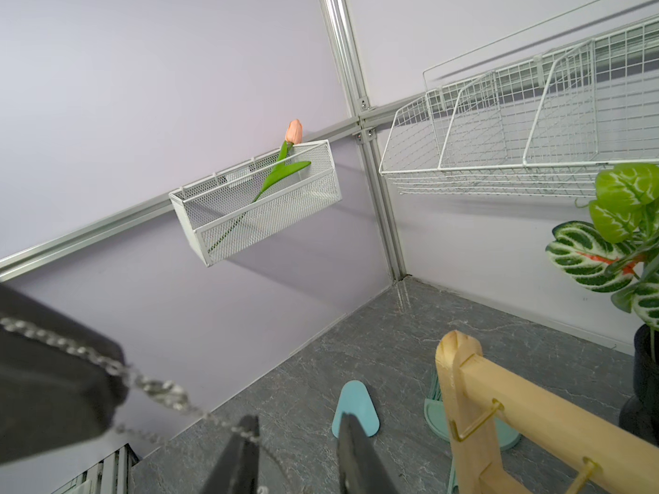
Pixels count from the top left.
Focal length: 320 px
- How much should the hand move in the plane normal to the approach direction to point right at the gold hook at pixel column 589, row 468, in inches? A rough figure will do.
- Right 5 inches, down 2 inches
